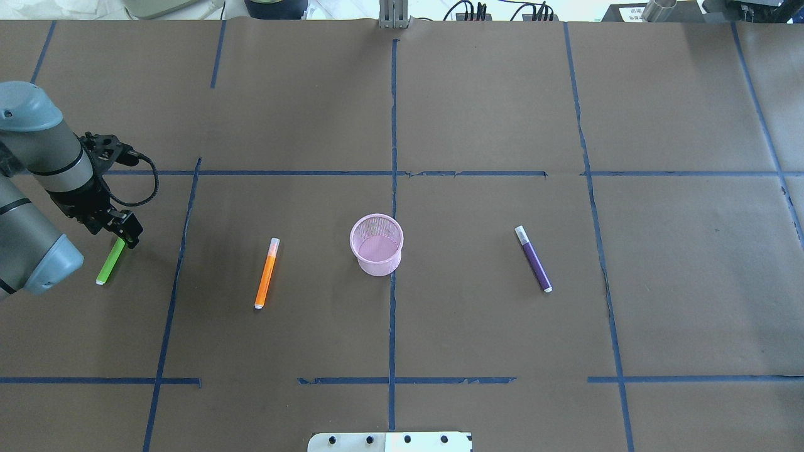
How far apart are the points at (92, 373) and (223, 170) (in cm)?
42.7
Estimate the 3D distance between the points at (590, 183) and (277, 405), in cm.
72.5
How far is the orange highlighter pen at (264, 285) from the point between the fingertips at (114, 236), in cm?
29.9
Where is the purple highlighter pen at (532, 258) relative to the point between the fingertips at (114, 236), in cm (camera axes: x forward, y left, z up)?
0.7, -78.3, -4.2
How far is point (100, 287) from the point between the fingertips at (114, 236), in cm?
9.4
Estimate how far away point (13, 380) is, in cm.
74.2
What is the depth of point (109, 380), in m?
0.746
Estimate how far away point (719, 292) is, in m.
0.819
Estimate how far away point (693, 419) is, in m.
0.739
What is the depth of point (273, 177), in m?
0.892
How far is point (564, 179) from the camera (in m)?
0.897
